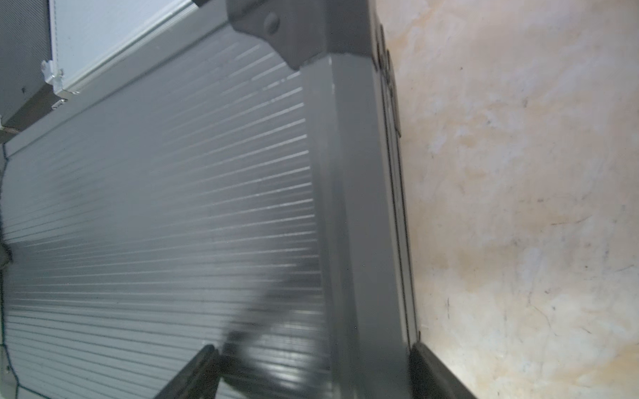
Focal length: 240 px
depth check: the point at 276,330 vs the point at 472,300, which is farther -> The point at 472,300
depth check: the point at 434,262 vs the point at 303,280, which is farther -> The point at 434,262
depth check: the point at 515,298 vs the point at 145,109, which is farther -> The point at 515,298
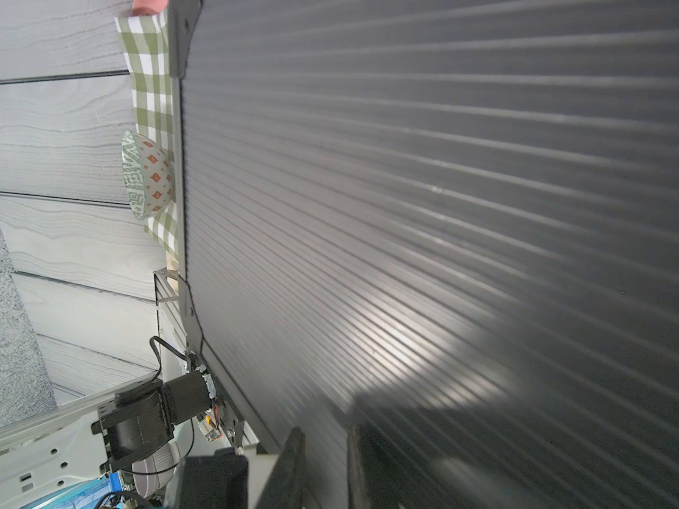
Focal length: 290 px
depth check: the point at 261,235 vs the point at 125,210, which is farther -> The point at 125,210
depth check: the point at 211,218 vs the point at 51,376, which is farther -> The point at 51,376
depth check: the point at 189,64 vs the point at 359,351, which is farther -> The point at 189,64
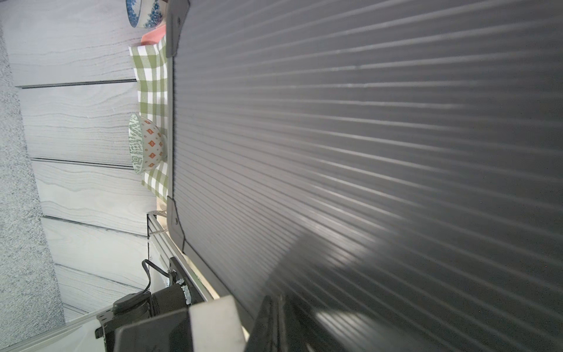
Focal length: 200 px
depth check: the point at 481,254 vs the point at 213,123, which is farther -> The point at 213,123
depth check: the point at 227,61 vs the point at 147,229, which is farther -> The point at 147,229
depth check: the point at 223,34 vs the point at 101,116, which is farther -> The point at 101,116
